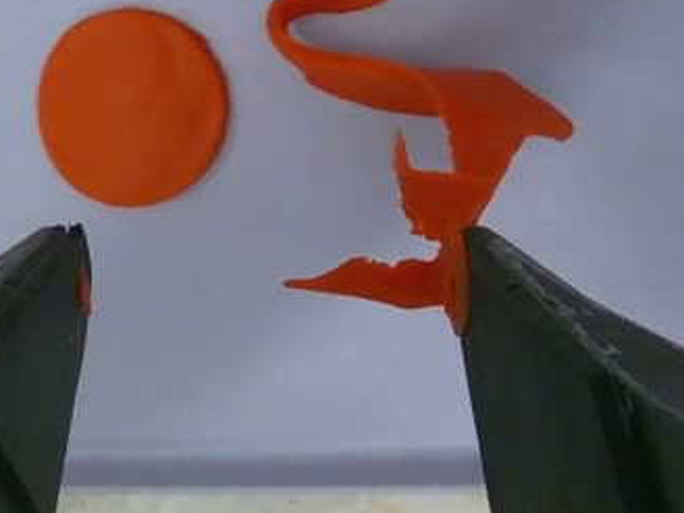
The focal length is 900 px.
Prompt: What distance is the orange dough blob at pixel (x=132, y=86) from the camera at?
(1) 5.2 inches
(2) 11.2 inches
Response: 2

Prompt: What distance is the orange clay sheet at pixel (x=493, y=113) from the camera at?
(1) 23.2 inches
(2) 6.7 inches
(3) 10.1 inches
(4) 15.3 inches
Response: 3

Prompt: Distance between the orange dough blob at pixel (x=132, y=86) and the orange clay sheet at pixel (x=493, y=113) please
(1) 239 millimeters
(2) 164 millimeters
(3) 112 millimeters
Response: 3

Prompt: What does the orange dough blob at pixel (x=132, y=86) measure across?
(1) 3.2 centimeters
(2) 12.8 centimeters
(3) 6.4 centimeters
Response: 3

